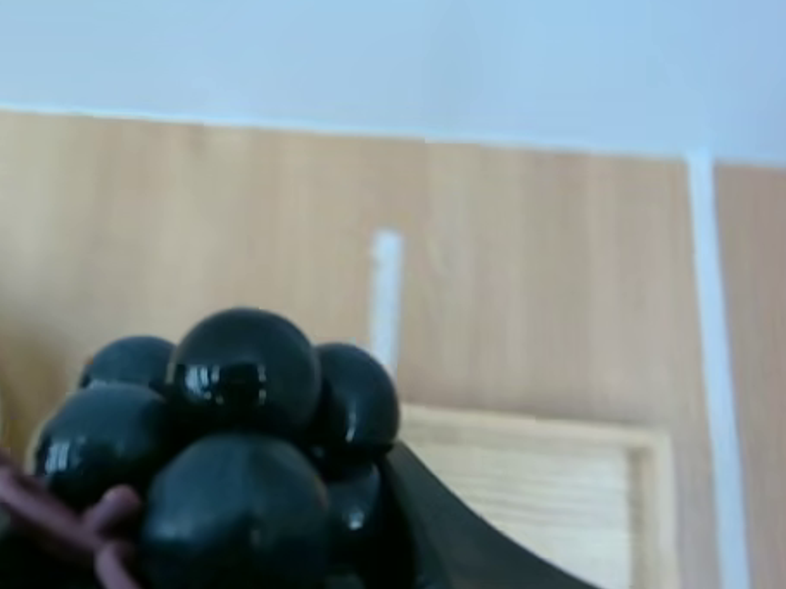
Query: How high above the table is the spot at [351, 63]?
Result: Relative to the table, the height of the spot at [351, 63] is 5.9 cm.
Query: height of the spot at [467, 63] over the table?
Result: Measured up from the table, the spot at [467, 63] is at 6.4 cm.
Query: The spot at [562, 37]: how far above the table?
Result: The spot at [562, 37] is 8.5 cm above the table.
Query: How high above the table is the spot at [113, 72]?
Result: Measured up from the table, the spot at [113, 72] is at 4.1 cm.
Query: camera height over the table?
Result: The camera is 32.7 cm above the table.
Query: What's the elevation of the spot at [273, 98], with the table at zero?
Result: The spot at [273, 98] is 2.7 cm above the table.
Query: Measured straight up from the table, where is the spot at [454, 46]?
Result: Relative to the table, the height of the spot at [454, 46] is 7.6 cm.
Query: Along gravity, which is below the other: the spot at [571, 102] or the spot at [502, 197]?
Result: The one that's lower is the spot at [502, 197].
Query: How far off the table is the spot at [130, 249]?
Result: The spot at [130, 249] is 0.0 cm above the table.
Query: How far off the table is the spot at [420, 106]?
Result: Measured up from the table, the spot at [420, 106] is at 2.6 cm.
